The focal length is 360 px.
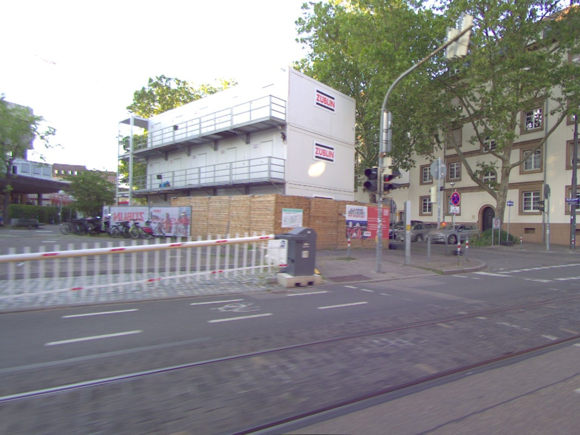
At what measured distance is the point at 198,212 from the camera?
21.0m

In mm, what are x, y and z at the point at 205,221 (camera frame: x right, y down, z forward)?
(-4722, 208, 20466)

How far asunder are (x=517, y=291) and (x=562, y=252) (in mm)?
14200

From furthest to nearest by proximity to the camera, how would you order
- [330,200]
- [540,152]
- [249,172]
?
[540,152]
[249,172]
[330,200]

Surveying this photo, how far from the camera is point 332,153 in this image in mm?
20673

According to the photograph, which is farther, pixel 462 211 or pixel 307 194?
pixel 462 211

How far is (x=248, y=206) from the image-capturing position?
17.4 meters

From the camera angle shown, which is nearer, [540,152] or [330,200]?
[330,200]

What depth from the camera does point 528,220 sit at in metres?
27.0

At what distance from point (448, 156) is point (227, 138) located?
23097 mm

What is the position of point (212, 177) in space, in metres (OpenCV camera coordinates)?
(-4.63, -2.31, 21.98)

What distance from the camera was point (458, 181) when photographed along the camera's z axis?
32899 millimetres

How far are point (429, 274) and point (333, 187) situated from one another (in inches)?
429

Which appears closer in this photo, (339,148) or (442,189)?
(339,148)

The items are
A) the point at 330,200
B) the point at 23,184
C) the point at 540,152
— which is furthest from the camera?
the point at 23,184

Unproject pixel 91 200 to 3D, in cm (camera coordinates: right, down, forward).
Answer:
(-1828, -152, 3441)

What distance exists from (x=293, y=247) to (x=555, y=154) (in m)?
26.1

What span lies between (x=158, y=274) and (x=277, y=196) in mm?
7579

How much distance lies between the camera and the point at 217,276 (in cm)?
945

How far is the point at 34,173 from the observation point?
4714 cm

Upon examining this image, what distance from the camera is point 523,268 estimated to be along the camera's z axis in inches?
463

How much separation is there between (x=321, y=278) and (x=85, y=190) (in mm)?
30799

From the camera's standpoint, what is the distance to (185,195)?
72.1ft
